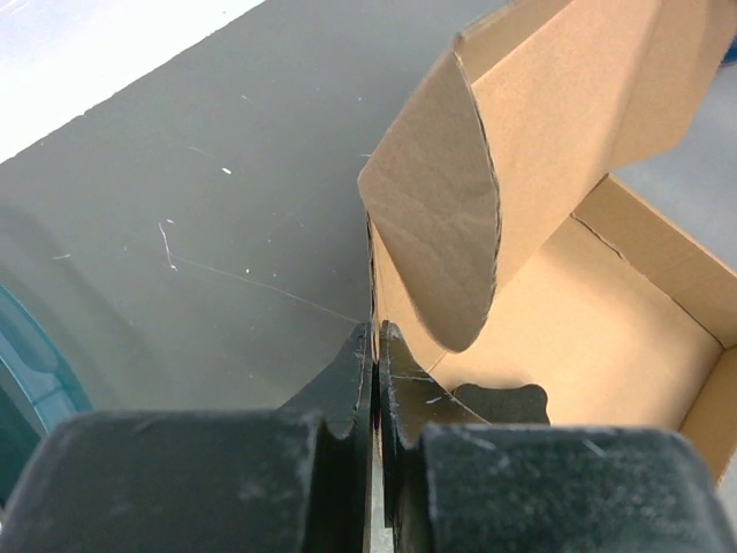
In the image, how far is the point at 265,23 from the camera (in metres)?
0.430

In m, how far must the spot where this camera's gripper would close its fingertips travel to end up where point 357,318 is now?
0.199

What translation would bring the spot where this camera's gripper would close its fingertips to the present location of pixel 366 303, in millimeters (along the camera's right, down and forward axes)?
(-7, 1, 204)

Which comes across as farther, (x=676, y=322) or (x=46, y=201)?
(x=676, y=322)

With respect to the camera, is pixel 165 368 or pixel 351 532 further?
pixel 165 368

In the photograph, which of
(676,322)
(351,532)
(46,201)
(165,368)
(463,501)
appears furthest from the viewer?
(676,322)

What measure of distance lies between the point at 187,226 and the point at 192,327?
0.266ft

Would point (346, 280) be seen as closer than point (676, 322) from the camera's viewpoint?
Yes

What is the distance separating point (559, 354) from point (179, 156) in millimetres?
348

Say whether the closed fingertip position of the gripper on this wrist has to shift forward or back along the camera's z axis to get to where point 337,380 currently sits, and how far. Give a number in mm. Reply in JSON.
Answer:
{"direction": "back", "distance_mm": 53}

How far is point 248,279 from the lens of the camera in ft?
1.123

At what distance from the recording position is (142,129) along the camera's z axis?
0.369 meters

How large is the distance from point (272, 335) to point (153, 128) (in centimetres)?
20.3

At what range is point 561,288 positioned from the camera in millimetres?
379

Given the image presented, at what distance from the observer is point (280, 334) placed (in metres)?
0.333

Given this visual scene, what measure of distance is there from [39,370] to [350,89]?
1.089 ft

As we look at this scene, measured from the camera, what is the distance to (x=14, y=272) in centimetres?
31.4

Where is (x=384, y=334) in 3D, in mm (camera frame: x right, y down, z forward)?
(3, 17, 132)

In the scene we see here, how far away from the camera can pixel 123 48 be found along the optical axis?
38.0 centimetres

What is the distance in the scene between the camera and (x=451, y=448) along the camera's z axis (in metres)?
0.032

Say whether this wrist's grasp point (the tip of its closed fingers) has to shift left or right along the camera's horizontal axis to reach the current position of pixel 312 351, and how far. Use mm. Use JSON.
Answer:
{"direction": "left", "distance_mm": 46}

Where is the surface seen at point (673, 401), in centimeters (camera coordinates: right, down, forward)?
(24.7, 10.2, 36.7)

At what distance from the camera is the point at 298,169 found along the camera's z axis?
382 millimetres

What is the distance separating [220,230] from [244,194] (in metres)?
0.038

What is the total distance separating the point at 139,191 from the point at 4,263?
10.3 centimetres

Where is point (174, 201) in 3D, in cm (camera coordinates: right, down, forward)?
(-15.8, -6.0, 35.3)

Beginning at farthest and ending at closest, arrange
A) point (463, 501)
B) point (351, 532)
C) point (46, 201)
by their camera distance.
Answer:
point (46, 201) → point (351, 532) → point (463, 501)
